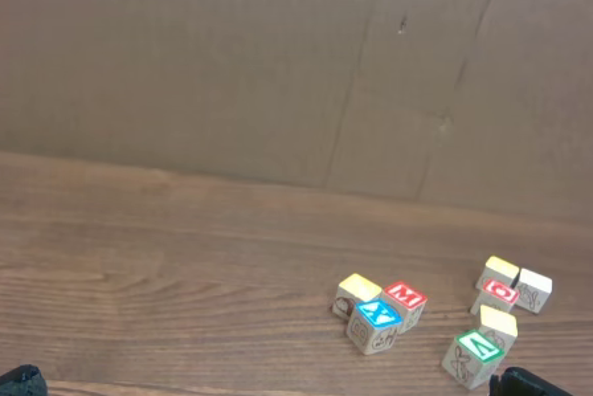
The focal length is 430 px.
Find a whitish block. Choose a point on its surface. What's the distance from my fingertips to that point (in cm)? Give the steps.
Where the fingertips would meet: pixel (260, 390), depth: about 9.5 cm
Whitish block: pixel (473, 356), depth: about 32.8 cm
Ahead = object depth - fingertip depth = 32.8 - 9.5 = 23.3 cm
Right of the fingertips: about 16.0 cm
Down from the fingertips: about 5.7 cm
Straight-line distance = sqrt(ahead^2 + right^2 + down^2) = sqrt(23.3^2 + 16.0^2 + 5.7^2) = 28.8 cm
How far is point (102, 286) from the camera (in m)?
0.373
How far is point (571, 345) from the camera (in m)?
0.406
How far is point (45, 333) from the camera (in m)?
0.319
